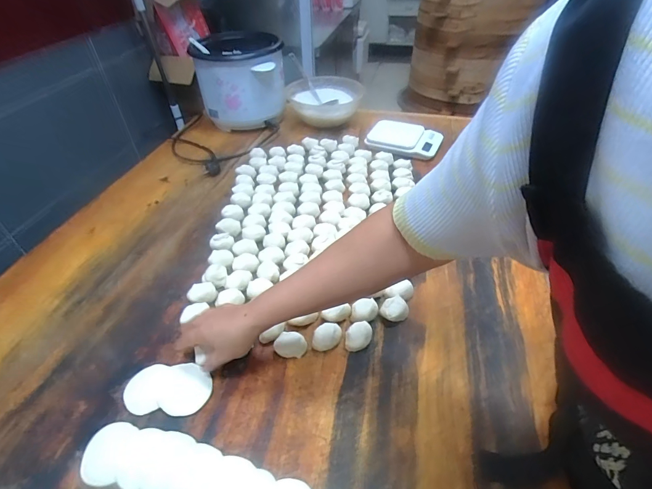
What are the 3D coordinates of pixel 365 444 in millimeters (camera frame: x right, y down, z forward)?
(51, 256, 454)

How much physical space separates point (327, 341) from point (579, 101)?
0.441 metres

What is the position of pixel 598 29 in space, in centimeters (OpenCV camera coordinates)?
(12.7, -10.1, 16.6)

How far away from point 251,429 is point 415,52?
1788 millimetres

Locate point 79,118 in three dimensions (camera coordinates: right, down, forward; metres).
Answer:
(-0.991, -0.506, 1.431)

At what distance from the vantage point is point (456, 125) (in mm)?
1193

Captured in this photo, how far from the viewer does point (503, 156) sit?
0.725 feet

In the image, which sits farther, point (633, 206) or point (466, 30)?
point (466, 30)

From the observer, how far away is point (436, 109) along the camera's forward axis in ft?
6.208

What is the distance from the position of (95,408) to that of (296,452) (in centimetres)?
29.2

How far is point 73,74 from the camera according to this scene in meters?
1.305

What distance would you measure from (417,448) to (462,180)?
35.7 centimetres

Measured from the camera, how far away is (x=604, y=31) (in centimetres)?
16.6

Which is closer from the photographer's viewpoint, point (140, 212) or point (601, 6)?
point (601, 6)

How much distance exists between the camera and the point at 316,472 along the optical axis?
432 millimetres

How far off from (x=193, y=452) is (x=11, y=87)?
1.503m

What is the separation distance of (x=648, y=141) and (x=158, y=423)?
1.834 feet

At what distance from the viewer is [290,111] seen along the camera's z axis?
1274 millimetres

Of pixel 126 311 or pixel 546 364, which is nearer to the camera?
pixel 546 364

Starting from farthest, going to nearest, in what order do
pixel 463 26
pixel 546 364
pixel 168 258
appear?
pixel 463 26, pixel 168 258, pixel 546 364

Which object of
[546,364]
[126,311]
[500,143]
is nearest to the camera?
[500,143]

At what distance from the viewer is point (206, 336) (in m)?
0.475

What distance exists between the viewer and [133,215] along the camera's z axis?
86.5 centimetres
